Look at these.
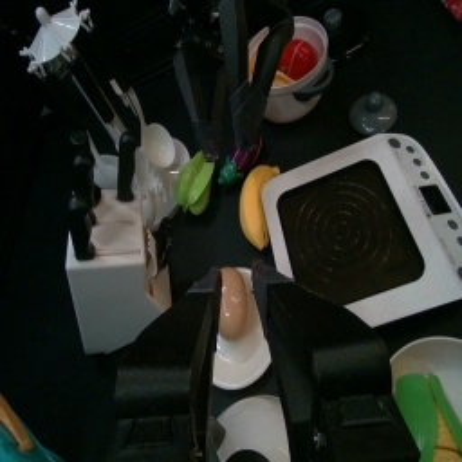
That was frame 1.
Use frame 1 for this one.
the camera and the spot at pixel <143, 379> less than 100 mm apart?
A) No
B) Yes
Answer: B
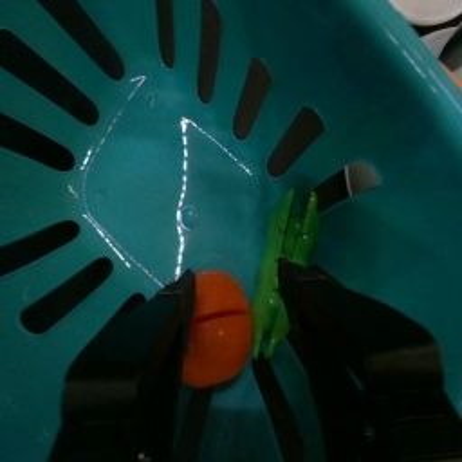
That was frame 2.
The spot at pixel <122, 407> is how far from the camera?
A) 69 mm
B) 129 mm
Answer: A
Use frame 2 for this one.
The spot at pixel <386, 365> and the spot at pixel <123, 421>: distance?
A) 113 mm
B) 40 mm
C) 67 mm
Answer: C
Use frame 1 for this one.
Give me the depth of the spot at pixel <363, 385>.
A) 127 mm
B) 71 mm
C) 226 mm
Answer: B
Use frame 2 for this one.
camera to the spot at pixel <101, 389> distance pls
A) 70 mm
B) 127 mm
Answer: A
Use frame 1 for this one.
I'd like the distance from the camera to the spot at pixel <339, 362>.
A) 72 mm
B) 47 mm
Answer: A
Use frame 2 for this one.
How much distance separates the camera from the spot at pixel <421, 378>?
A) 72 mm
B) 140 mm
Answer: A
